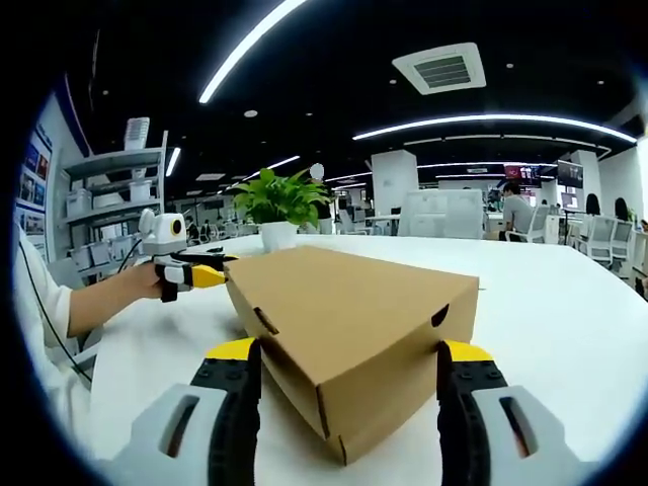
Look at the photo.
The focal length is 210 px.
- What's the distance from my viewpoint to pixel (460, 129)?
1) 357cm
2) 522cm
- 1)
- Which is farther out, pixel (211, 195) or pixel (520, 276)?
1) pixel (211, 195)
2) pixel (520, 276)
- 1)
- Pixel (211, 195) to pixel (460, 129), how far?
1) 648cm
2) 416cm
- 1)
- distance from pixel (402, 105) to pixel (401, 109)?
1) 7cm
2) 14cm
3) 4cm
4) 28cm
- 2)
